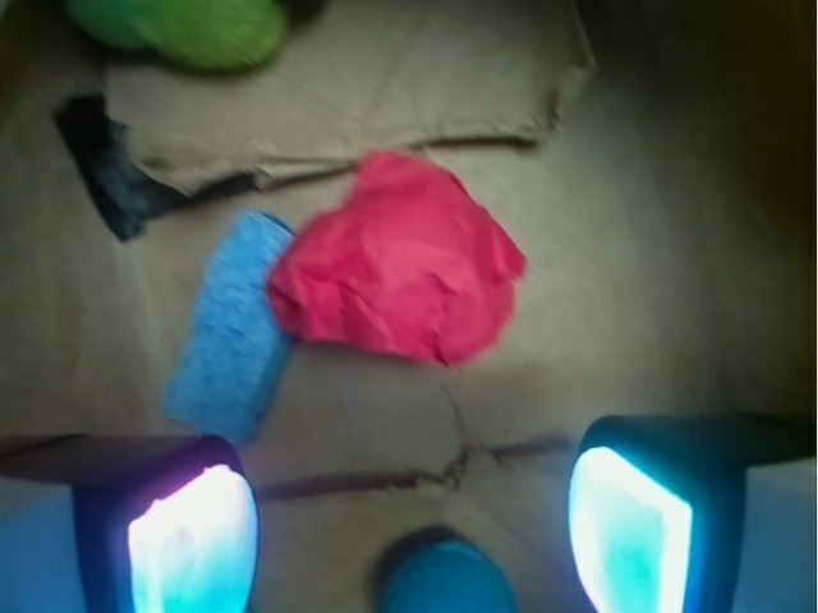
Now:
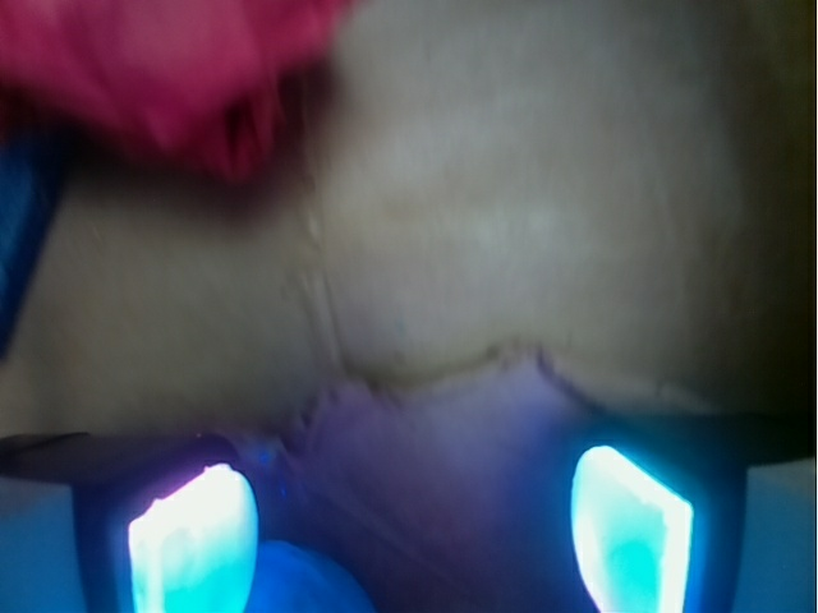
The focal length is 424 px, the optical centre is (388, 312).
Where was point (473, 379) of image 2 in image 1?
[551, 444]
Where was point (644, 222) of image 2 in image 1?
[643, 354]
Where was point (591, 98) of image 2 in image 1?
[612, 286]
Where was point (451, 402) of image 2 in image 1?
[540, 457]
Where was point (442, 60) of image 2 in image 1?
[528, 263]
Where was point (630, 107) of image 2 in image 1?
[634, 291]
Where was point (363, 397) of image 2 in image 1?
[489, 456]
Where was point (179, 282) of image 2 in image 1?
[375, 391]
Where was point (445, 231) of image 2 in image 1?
[532, 360]
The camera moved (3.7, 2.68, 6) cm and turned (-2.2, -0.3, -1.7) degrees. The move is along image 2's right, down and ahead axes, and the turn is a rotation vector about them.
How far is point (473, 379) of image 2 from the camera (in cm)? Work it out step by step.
Match in image 1: (551, 444)
Lens distortion: small
Corrected for the turn = (551, 444) rotated by (2.2, 0.3, 1.7) degrees = (548, 431)
Parallax in x = 548 - 473 = 75 px
Pixels from centre = 548 - 388 = 160 px
Depth = (focal length · move right - pixels from centre · move ahead) / parallax = (424 · 3.7 - 160 · 6) / 75 = (1568.8 - 960) / 75 = 608.8 / 75 = 8.1 cm
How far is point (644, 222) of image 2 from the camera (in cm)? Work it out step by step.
Match in image 1: (643, 354)
Lens distortion: too large to triangulate
Estimated depth ≈ 7.3 cm
